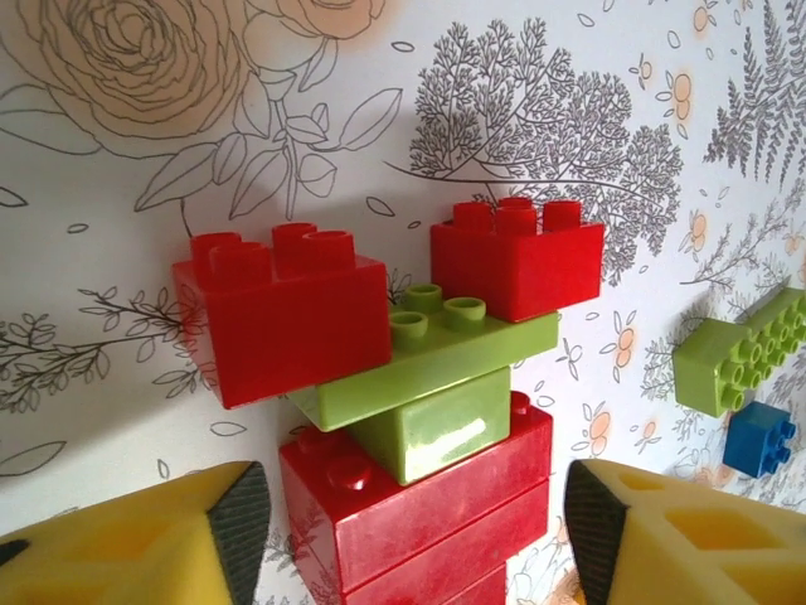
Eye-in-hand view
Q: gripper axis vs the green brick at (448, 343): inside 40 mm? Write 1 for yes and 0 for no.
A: 1
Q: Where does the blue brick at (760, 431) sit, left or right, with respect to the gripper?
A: right
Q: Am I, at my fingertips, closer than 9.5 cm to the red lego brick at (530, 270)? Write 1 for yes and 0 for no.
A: 1
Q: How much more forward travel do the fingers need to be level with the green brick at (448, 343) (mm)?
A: 18 mm
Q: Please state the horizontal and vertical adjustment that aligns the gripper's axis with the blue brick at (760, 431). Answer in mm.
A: right by 192 mm and down by 109 mm
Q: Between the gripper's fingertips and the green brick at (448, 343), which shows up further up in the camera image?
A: the green brick at (448, 343)
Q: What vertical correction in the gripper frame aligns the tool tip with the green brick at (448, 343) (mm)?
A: up by 20 mm
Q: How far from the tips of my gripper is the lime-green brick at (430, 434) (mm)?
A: 12 mm
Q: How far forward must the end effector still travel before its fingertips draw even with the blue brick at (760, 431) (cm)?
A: 14.2 cm
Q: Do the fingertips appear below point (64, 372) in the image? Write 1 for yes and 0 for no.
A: 1
